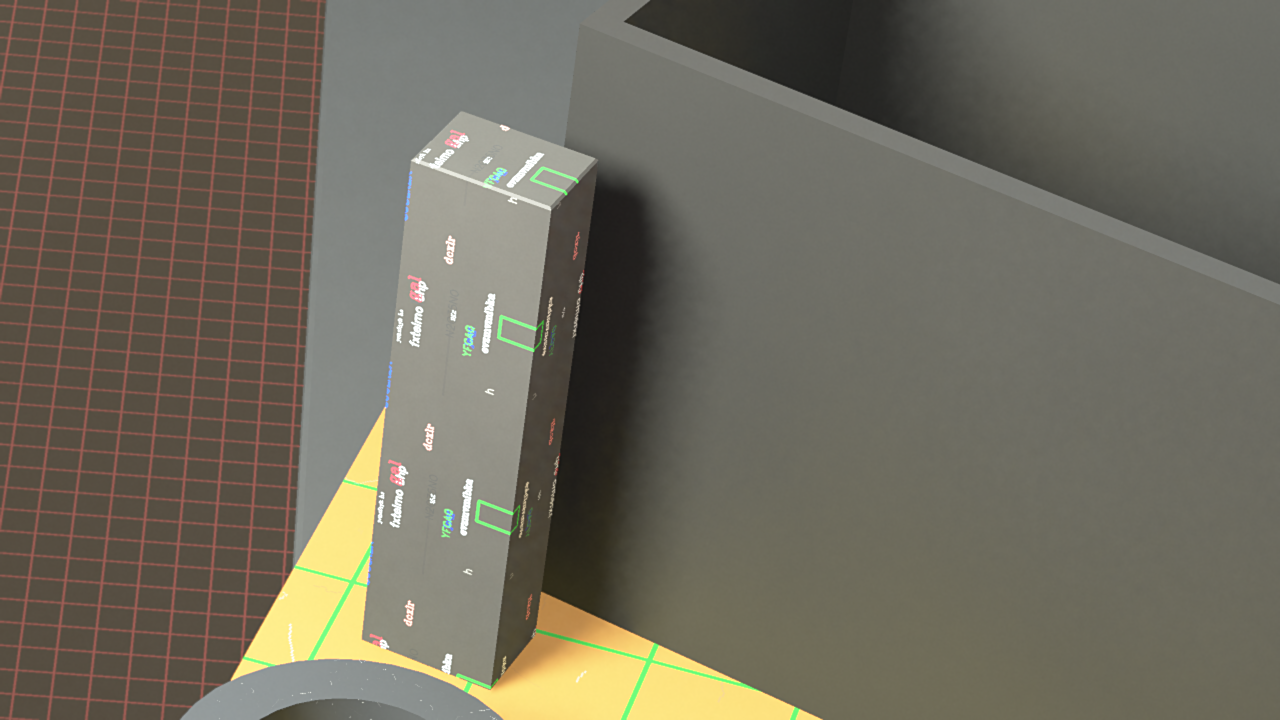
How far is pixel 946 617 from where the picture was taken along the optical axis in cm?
141.0

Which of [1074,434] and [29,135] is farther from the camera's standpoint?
[29,135]

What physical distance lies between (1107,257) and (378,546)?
27.2 cm

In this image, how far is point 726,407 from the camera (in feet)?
4.643

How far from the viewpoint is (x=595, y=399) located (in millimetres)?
1442

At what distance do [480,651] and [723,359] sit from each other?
0.128 meters

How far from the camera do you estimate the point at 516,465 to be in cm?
139.5

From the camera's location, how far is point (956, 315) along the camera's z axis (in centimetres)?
135.1

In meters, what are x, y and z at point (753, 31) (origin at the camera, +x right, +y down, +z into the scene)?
(0.038, -0.110, 1.479)

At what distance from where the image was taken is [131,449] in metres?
3.006

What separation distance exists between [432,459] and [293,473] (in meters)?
1.606

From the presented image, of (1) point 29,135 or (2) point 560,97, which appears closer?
(2) point 560,97

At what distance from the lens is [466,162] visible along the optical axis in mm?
1354

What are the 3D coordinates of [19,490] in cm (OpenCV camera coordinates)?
(-41.4, 8.7, 295.5)

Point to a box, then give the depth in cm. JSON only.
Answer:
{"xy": [476, 396], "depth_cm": 138.8}

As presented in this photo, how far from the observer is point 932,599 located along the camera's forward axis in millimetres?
1409

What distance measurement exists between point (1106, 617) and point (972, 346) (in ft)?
0.320

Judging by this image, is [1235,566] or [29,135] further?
[29,135]
